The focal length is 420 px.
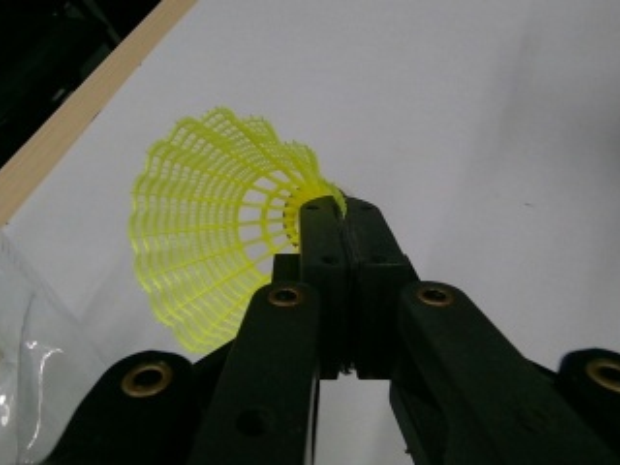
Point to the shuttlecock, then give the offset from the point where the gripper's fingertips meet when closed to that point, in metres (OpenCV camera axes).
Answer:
(208, 241), offset (-0.048, 0.001, 0.048)

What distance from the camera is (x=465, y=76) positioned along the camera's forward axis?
333 millimetres

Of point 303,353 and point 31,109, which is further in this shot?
point 31,109

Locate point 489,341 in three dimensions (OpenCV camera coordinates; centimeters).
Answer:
(2.7, 1.6, 6.3)

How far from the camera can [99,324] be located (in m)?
0.273

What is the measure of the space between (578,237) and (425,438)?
0.728 feet

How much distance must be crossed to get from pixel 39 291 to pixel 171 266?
0.206m

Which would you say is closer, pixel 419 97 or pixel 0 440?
pixel 0 440

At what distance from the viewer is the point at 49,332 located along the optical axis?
10.93 inches

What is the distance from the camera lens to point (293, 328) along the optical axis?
68mm

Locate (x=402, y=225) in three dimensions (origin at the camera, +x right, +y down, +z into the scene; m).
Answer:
(0.059, -0.004, 0.270)

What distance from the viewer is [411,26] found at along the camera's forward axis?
381 millimetres

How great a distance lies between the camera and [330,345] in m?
0.085

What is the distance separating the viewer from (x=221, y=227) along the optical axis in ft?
0.528

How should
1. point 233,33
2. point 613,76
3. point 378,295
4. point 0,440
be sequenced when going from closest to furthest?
point 378,295 → point 0,440 → point 613,76 → point 233,33

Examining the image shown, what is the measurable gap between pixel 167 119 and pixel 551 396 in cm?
38.3

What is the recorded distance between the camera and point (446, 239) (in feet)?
0.847

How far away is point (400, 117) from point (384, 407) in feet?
0.693
